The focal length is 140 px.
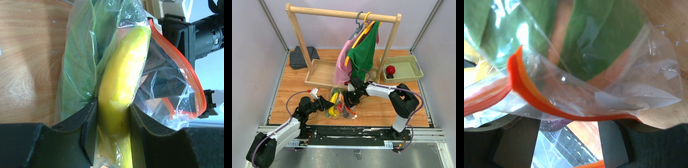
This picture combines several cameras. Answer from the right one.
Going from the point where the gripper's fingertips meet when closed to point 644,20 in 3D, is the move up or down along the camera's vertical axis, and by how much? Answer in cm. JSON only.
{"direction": "up", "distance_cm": 6.2}

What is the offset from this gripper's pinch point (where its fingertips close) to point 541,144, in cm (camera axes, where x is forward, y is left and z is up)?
(27.1, 9.9, -17.2)

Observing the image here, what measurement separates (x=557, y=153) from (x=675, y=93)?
344 millimetres

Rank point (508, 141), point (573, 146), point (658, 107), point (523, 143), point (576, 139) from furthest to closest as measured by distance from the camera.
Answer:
point (573, 146)
point (576, 139)
point (658, 107)
point (523, 143)
point (508, 141)

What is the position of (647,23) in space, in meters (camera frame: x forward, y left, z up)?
(0.092, -0.049, 0.040)

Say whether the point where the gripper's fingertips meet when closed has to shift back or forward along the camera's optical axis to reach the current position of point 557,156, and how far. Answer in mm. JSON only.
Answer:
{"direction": "forward", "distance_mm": 228}

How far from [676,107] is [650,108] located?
1.9cm

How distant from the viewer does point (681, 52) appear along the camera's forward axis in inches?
3.53

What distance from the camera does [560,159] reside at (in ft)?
1.250

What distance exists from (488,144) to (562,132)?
0.235 metres

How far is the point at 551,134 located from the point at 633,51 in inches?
11.10

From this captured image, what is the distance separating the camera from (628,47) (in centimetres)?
9.4

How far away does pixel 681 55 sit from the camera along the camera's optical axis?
91 mm

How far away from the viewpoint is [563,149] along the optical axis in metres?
0.327

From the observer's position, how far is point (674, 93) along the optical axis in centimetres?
10.5

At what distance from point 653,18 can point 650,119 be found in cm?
9.1

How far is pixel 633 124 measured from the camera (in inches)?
3.07

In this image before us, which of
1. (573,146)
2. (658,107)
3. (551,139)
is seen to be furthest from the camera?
(551,139)

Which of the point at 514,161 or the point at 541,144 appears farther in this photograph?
the point at 541,144

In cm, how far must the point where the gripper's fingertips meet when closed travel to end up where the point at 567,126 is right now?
12.3

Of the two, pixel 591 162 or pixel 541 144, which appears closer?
pixel 591 162

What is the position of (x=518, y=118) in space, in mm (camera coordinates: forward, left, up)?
(87, 37, -23)

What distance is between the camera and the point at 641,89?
104 millimetres

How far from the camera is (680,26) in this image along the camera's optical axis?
0.084 metres

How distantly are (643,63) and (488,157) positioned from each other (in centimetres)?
10.9

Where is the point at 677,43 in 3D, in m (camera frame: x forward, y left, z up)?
(0.089, -0.067, 0.026)

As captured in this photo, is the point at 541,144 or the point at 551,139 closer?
the point at 551,139
